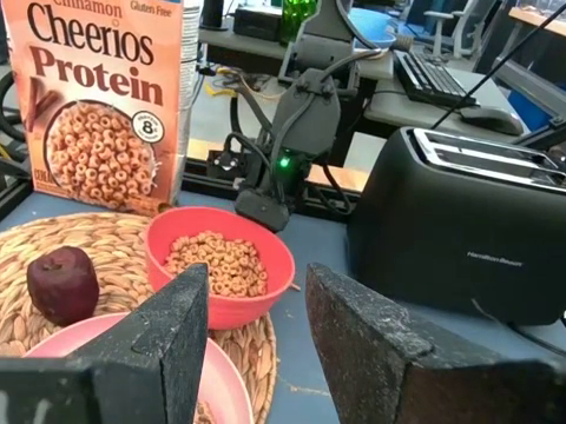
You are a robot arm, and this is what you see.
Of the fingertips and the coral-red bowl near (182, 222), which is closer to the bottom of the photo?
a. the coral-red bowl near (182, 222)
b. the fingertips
b.
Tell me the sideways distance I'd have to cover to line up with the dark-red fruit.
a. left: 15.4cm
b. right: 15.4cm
a.
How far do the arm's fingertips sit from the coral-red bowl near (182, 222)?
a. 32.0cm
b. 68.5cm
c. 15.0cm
a.
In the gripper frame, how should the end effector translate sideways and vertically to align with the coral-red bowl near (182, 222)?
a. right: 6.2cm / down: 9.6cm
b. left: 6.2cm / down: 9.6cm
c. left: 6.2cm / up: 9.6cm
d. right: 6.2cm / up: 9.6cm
b.
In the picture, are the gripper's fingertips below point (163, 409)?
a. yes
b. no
b.
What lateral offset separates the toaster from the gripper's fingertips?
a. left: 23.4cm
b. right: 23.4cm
b.
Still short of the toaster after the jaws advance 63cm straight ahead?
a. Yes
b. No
b.
